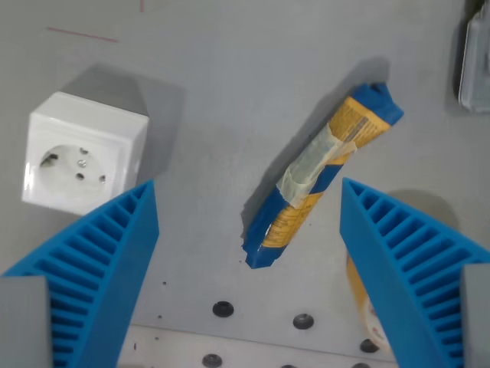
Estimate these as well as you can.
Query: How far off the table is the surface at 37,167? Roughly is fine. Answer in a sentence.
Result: Its height is 5 cm.
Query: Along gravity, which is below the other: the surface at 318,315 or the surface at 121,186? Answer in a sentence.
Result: The surface at 318,315 is lower.
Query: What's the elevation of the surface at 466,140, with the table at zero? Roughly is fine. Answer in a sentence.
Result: Its height is 0 cm.
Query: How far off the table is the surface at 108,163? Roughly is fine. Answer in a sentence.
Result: Its height is 5 cm.
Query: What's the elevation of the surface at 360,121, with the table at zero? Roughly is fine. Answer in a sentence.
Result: Its height is 3 cm.
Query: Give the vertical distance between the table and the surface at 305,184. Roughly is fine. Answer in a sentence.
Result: It's 4 cm up.
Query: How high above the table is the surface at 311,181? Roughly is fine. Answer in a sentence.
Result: It's 4 cm up.
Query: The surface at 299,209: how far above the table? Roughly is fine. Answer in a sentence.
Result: Its height is 3 cm.
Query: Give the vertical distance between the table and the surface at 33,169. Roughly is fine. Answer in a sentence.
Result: Its height is 5 cm.
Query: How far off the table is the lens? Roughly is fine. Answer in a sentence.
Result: It's 31 cm up.
